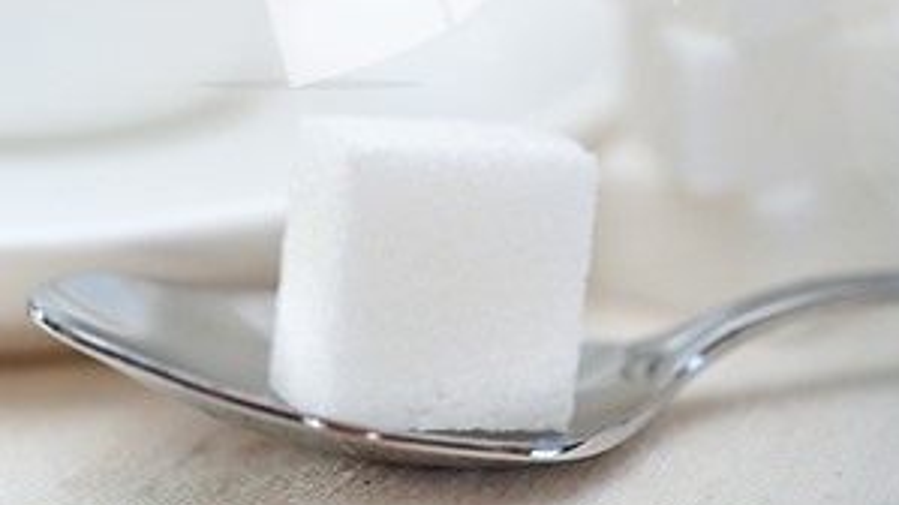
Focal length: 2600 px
Operator: Is the point at (x=160, y=1) nearer to the point the photo was taken from than the white sugar cube at (x=434, y=275)? Answer yes or no.
Robot: No
Operator: Depth estimate for the point at (x=557, y=52), please.
Robot: 6.9 inches
Operator: Give the depth of the point at (x=374, y=260) relative to the camera.
Robot: 5.5 inches
Operator: Judging from the image, how far is the point at (x=479, y=172) from the point at (x=374, y=260)?
Robot: 0.3 inches
Operator: The point at (x=479, y=172) is how far from the camera?
Robot: 5.5 inches
